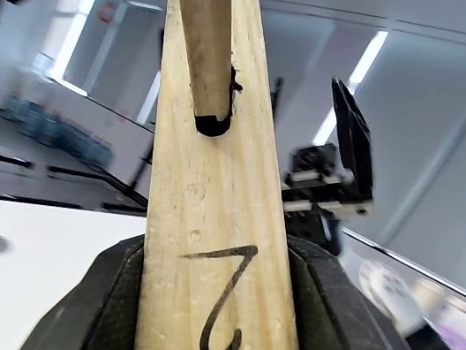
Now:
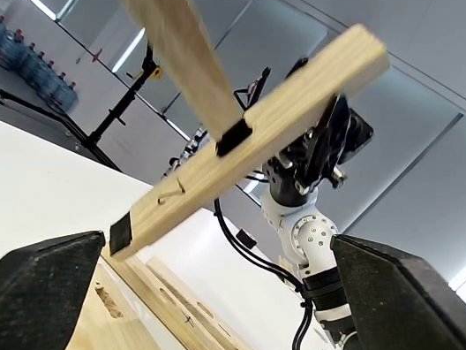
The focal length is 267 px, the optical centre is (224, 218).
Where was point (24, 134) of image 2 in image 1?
[63, 212]
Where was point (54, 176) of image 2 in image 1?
[93, 245]
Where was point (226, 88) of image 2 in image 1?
moved
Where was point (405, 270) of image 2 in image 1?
on the gripper
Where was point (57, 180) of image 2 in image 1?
[96, 249]
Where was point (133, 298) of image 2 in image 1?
out of view
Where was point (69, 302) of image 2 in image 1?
on the gripper
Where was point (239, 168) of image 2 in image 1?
moved
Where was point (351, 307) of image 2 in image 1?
on the gripper
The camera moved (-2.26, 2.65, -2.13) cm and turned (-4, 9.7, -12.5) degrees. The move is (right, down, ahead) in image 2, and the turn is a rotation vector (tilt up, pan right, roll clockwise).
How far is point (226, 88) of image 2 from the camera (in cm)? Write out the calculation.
In image 1: it moved, so can't triangulate
Depth by eye: about 18.0 cm
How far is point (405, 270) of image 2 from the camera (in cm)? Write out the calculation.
In image 1: it moves with the camera, so can't triangulate
Depth by eye: about 6.2 cm
